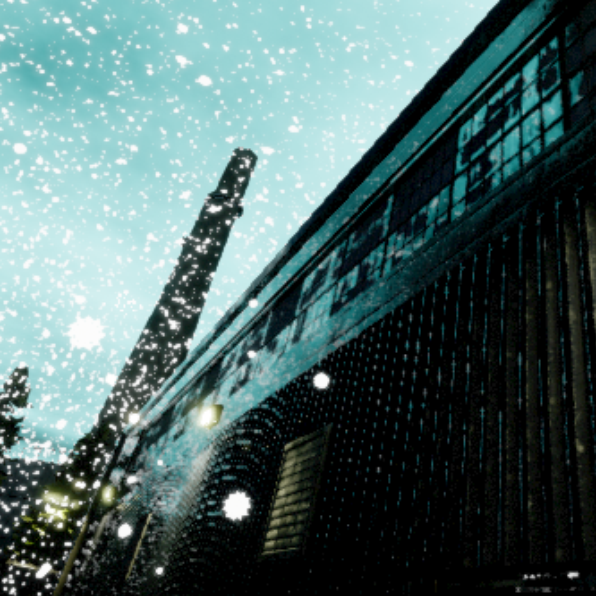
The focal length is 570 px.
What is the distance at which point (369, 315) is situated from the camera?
5.44m

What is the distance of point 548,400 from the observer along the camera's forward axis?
9.29 feet

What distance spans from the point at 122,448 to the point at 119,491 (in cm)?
414

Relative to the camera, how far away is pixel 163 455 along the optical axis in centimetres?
1298

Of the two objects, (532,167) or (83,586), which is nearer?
(532,167)

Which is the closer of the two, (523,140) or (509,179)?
(509,179)

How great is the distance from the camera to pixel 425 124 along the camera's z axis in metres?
5.99

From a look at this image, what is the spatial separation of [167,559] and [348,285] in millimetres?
4872

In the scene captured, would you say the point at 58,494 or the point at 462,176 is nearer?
the point at 462,176

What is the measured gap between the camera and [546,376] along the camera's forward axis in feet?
9.50

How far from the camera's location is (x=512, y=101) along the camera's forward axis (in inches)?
180

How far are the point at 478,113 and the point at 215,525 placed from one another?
5585 mm

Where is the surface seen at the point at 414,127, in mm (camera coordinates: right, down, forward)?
(1347, -1974, 6280)

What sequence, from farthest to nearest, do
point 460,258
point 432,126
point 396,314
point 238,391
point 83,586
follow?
point 83,586 → point 238,391 → point 432,126 → point 396,314 → point 460,258

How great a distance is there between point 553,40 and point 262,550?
5.15 m

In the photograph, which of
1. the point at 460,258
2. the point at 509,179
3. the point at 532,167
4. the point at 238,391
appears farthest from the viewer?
the point at 238,391

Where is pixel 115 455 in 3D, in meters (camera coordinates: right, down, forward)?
(-5.73, 4.88, 21.19)

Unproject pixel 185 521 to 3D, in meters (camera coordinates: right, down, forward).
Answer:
(-1.45, 2.98, 8.96)

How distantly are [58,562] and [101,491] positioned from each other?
137 ft

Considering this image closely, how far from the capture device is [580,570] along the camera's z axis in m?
2.30

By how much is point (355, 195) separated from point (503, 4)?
3.20 metres

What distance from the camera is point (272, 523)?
571 cm

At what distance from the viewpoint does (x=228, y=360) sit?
11.6 metres
